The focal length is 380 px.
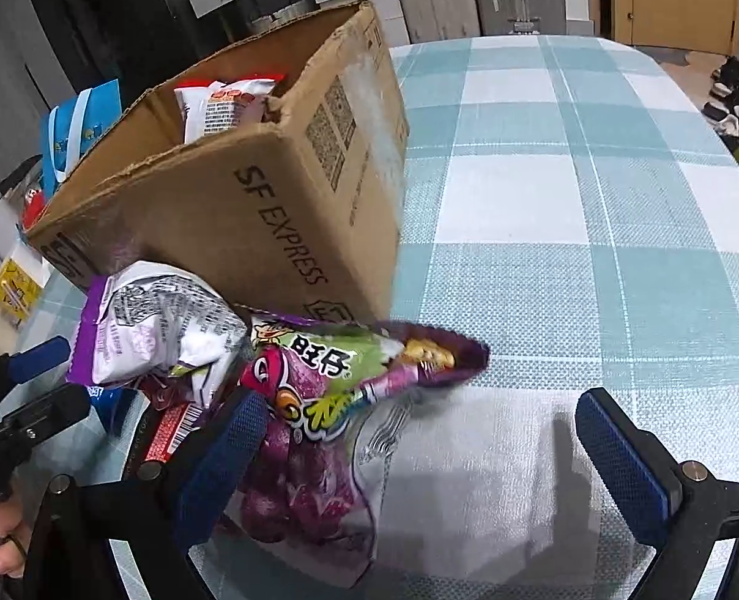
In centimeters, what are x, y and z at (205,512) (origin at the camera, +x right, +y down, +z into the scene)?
(-3.9, 4.8, 7.0)

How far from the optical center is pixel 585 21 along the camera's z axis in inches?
53.22

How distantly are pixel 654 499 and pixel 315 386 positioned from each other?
96 millimetres

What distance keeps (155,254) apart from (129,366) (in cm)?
5.3

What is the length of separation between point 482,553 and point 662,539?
73mm

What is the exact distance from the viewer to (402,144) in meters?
0.22

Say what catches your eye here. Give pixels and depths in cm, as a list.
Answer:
- purple-and-green snack bag [330, 385]: 11.1 cm

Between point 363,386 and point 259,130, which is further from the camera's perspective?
point 363,386

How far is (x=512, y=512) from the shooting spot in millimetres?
110

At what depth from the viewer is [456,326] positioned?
160 millimetres

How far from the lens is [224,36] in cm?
160.2

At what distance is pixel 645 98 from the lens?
0.22 metres

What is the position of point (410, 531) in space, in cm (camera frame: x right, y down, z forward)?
(1.2, 8.4, 11.8)

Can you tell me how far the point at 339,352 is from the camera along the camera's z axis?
11.7 cm

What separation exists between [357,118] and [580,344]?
13.0 centimetres

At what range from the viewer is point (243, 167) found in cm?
9.6

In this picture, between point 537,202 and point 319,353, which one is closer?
point 319,353
